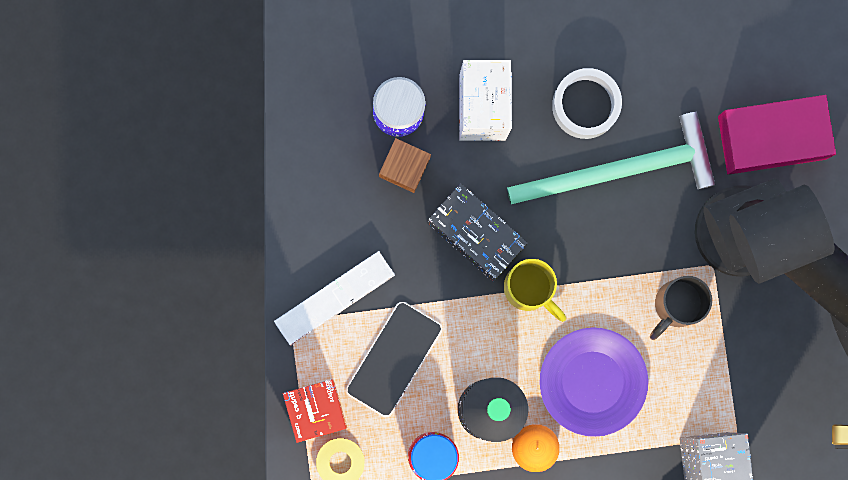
camera depth of the hammer @ (628, 167)	12.0 ft
the box @ (315, 410) distance from viewpoint	11.4 ft
viewer distance to the spot at pixel (340, 438)	12.0 ft
